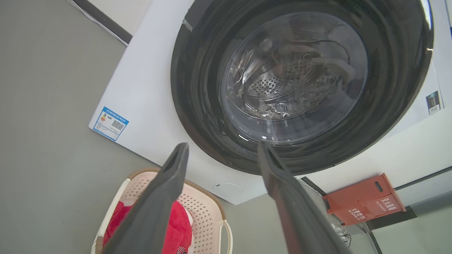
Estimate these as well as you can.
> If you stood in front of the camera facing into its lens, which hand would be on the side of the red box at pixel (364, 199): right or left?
left
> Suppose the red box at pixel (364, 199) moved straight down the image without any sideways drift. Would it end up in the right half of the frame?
yes
